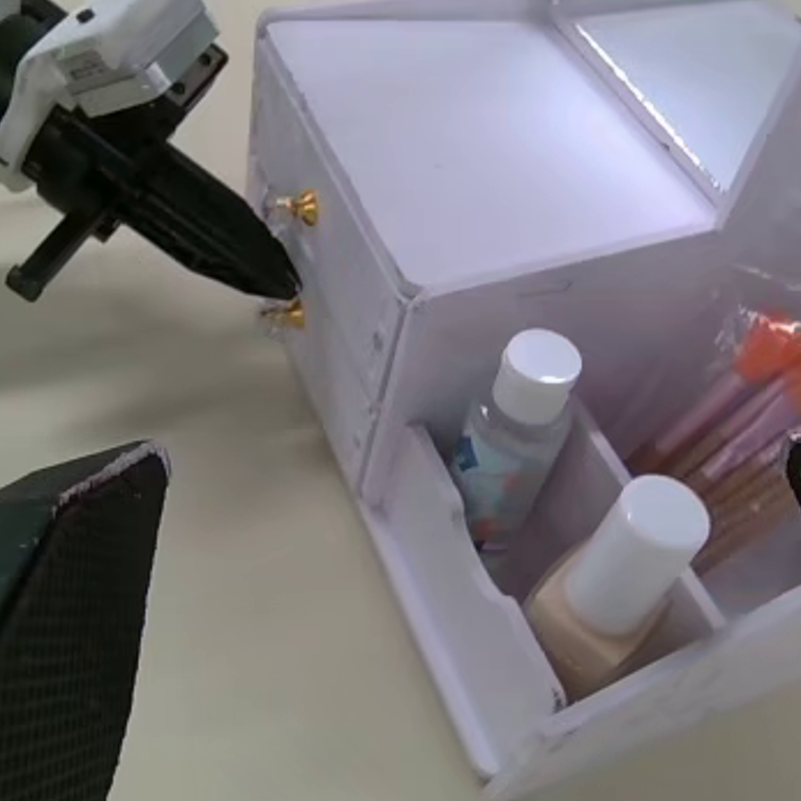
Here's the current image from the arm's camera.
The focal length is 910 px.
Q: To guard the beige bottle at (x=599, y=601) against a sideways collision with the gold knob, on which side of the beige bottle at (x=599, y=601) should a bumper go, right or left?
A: left
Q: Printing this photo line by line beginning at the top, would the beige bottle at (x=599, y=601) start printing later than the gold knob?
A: yes
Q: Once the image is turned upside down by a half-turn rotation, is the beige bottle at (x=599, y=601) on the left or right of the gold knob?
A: left
